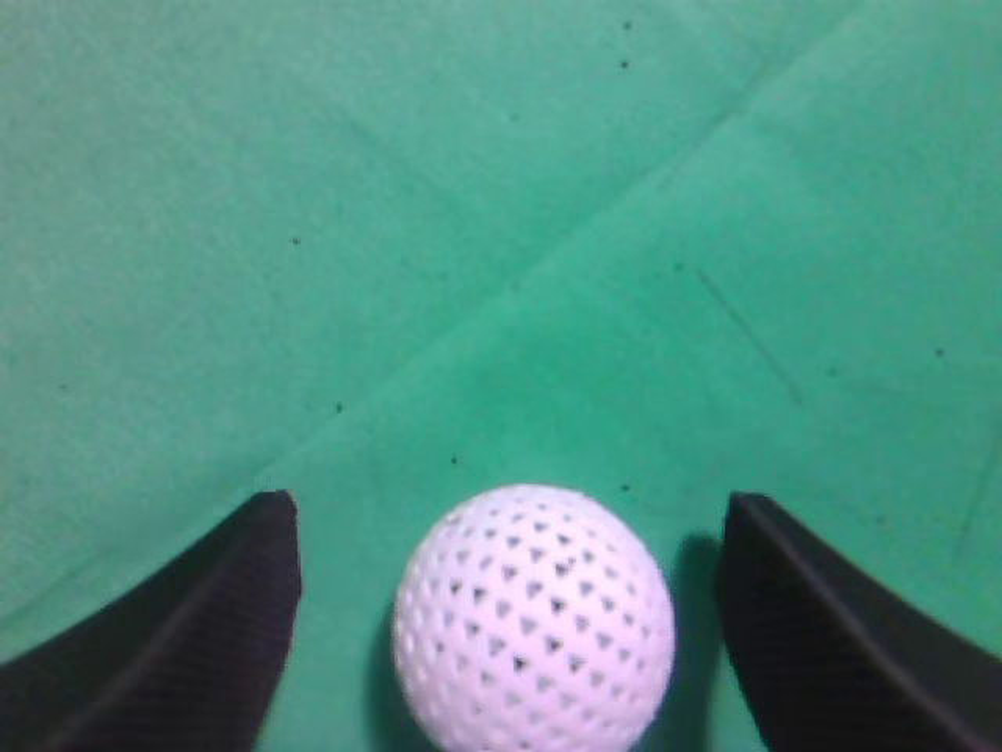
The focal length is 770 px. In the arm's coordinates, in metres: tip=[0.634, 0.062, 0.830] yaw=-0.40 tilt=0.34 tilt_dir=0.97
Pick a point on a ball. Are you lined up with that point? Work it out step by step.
Ball: at (531, 614)
Spot straight below the gripper: (515, 552)
Gap right in the image: about 0.000 m
Gap up in the image: about 0.000 m
Image right, in the arm's axes = (cos(yaw), sin(yaw)) = (cos(-0.40), sin(-0.40)) = (0.921, -0.389)
Image up, in the arm's axes = (-sin(yaw), cos(yaw)) = (0.389, 0.921)
Move = gap right * image right + gap up * image up = 0.000 * (0.921, -0.389) + 0.000 * (0.389, 0.921) = (0.000, 0.000) m
Target = tip + move = (0.634, 0.062) + (0.000, 0.000) = (0.634, 0.062) m
Length of the move = sqrt(0.000^2 + 0.000^2) = 0.000 m
Lined up (within 0.02 m)? 0.000 < 0.02, so yes
